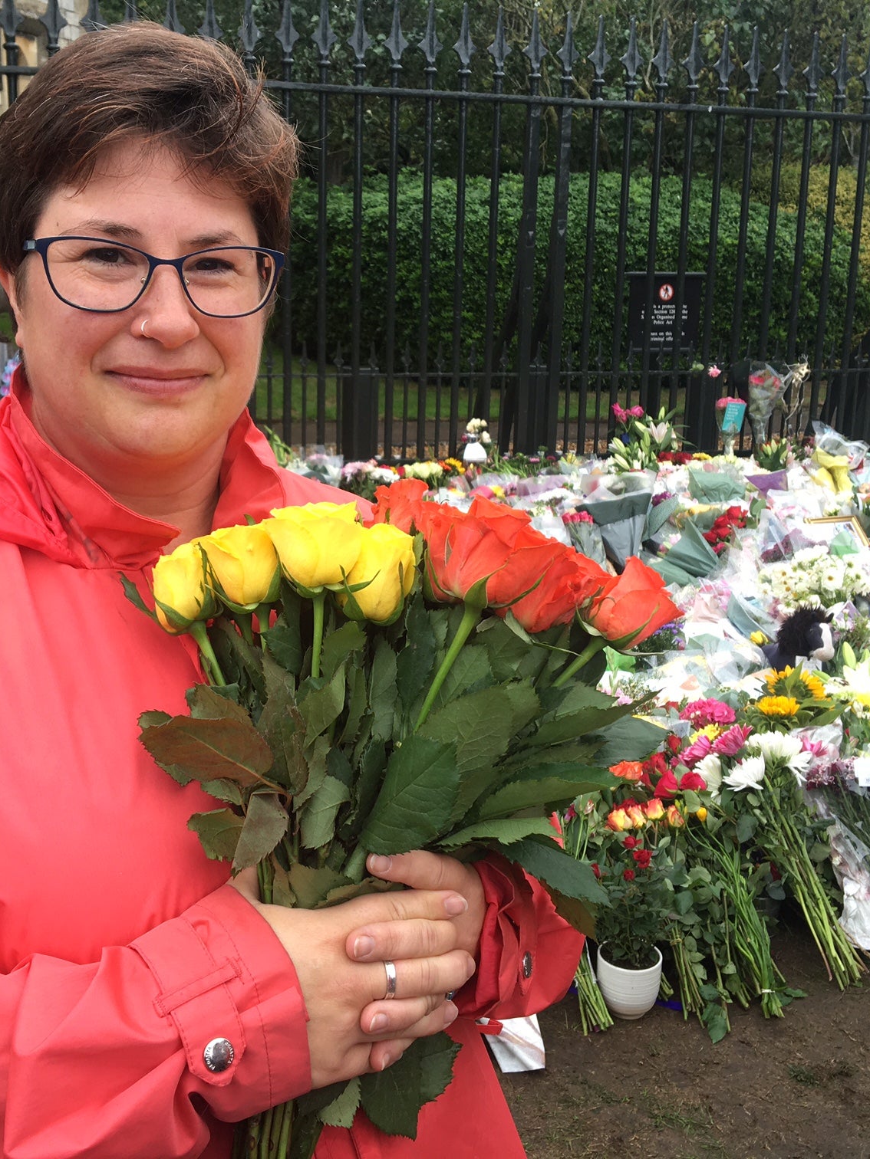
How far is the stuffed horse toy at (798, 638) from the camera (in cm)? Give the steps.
Opposite edges: (763, 646), (835, 645)
Real span ≈ 24.2 cm
Span in pixels = √((835 − 763)² + (646 − 645)²) = 72 px
Focal length ≈ 1210 px
Distance from the camera = focal length × real span ÷ span in pixels = 1210 × 24.2 ÷ 72 = 406.7 cm
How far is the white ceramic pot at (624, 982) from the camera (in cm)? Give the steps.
Opposite edges: (599, 947), (642, 1016)
Real span ≈ 19.1 cm
Span in pixels = √((642 − 599)² + (1016 − 947)²) = 81 px
Distance from the camera = focal length × real span ÷ span in pixels = 1210 × 19.1 ÷ 81 = 285.3 cm
